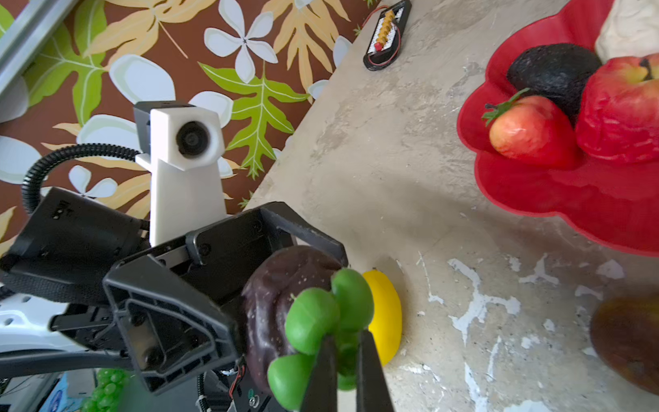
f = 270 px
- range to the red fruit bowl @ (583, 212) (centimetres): 21
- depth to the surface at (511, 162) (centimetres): 26
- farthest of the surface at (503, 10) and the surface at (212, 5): surface at (212, 5)
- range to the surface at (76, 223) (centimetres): 20
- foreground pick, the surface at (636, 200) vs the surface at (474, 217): surface at (636, 200)
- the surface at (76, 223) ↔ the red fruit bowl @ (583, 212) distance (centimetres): 37
